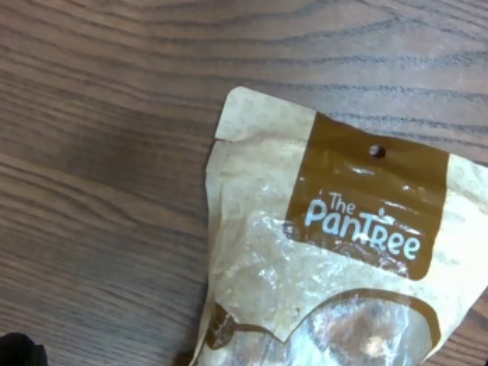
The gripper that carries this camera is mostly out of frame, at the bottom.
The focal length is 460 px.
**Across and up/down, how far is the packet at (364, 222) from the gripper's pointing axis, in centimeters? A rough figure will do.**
5 cm right and 3 cm down

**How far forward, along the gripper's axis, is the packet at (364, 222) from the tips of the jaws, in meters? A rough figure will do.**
about 0.11 m

